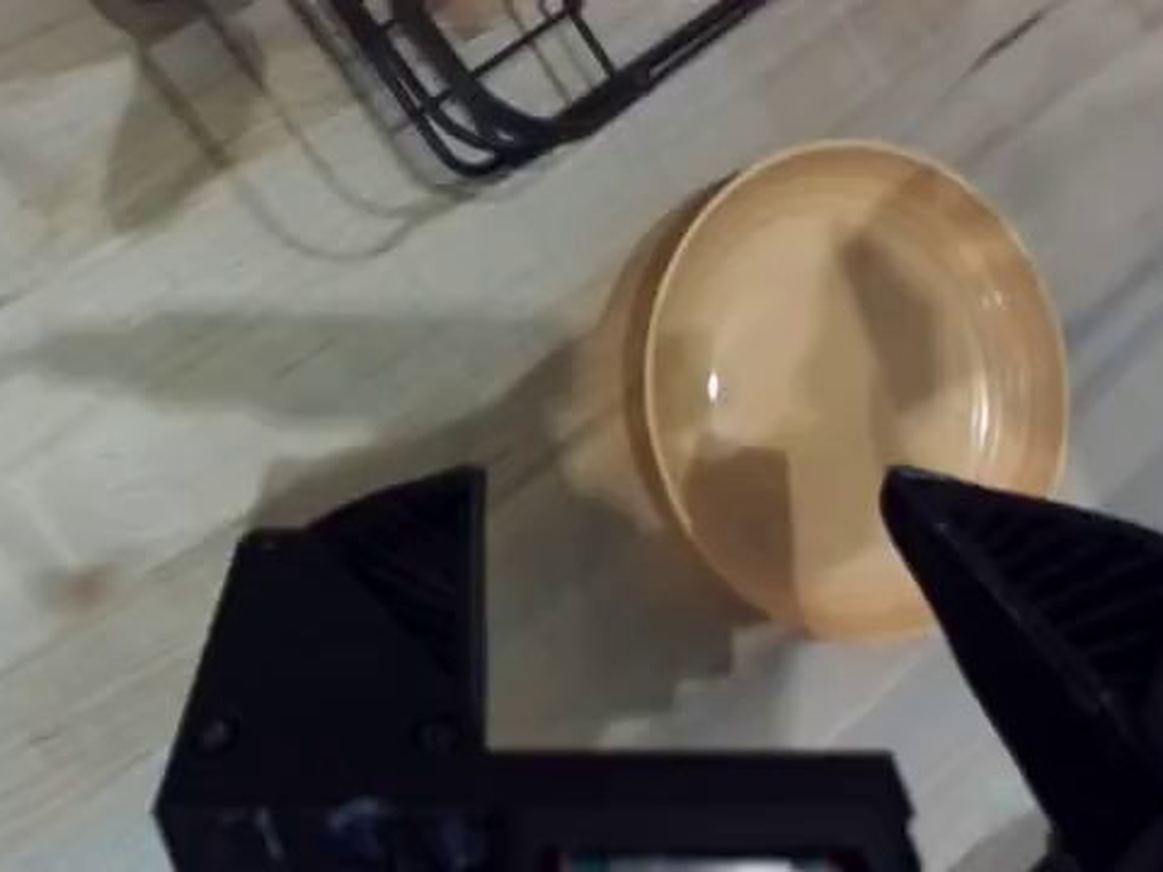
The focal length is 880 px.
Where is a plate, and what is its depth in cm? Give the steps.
Location: (858, 376)
Opposite edges: (706, 564), (971, 188)
Span in the image = sqrt((971 - 706)^2 + (564 - 188)^2) = 460 px
Physical span ≈ 17.4 cm
Depth = focal length * physical span / span in the image = 880 * 17.4 / 460 = 33.3 cm
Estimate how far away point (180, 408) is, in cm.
27.3
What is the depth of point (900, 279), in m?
0.340
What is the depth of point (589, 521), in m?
0.307
